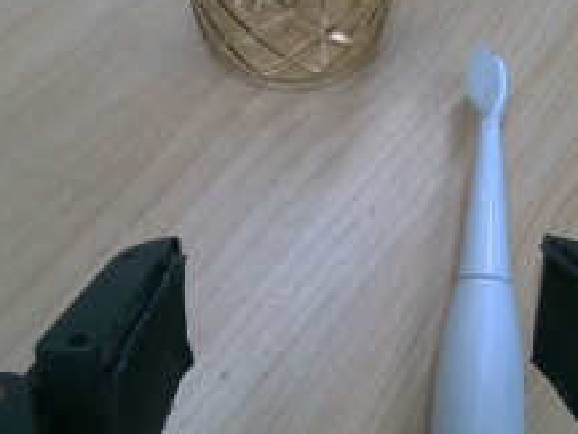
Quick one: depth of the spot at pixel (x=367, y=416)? about 16.6cm
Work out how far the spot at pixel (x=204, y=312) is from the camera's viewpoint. about 17.9cm
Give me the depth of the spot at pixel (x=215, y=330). about 17.7cm
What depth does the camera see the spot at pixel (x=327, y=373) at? about 17.1cm
